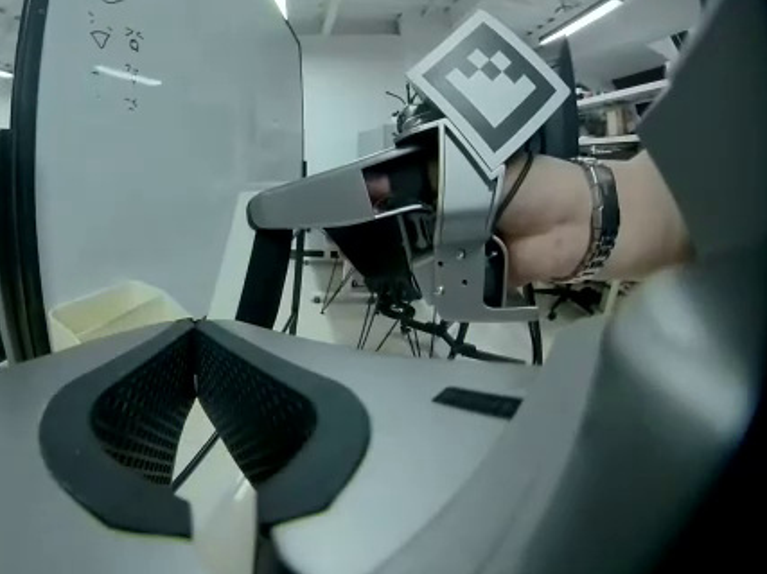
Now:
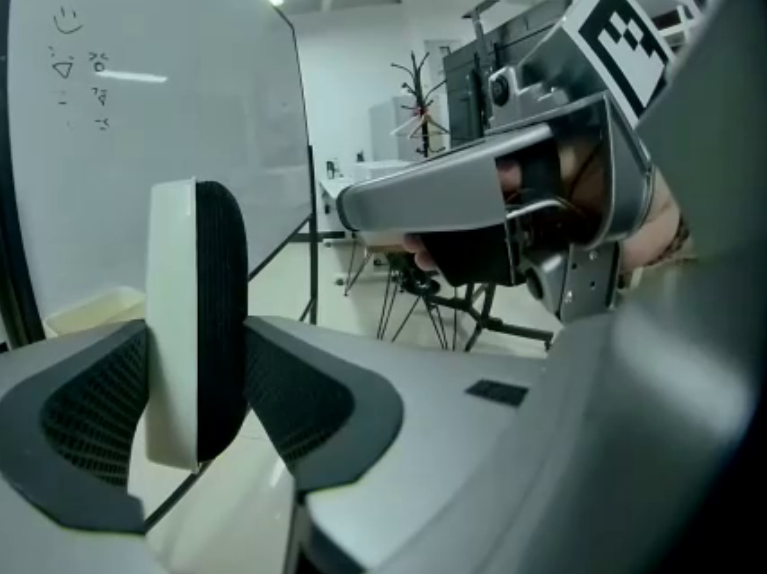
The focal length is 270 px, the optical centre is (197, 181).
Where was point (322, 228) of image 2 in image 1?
[306, 246]
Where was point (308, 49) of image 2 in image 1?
[308, 69]
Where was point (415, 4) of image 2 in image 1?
[413, 37]
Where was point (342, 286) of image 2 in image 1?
[319, 304]
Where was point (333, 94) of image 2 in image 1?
[324, 115]
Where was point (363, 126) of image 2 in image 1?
[352, 148]
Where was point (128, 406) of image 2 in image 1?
on the gripper
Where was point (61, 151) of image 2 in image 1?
[88, 127]
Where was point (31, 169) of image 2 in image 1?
[55, 140]
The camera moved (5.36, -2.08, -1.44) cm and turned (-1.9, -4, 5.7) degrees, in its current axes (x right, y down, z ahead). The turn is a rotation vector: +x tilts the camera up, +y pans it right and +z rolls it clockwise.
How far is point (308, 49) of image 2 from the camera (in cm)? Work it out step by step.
In image 1: (308, 69)
Lens distortion: too large to triangulate
Depth ≈ 295.3 cm
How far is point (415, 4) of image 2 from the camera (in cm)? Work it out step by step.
In image 1: (413, 37)
Lens distortion: too large to triangulate
Depth ≈ 229.8 cm
